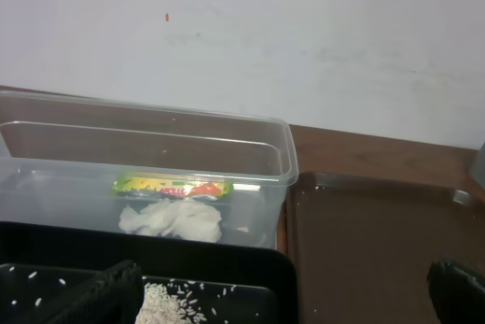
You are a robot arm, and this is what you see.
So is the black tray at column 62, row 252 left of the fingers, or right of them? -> Left
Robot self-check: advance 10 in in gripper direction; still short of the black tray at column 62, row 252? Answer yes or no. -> No
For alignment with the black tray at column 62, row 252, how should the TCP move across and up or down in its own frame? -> 7.7 in left, then 4.3 in down
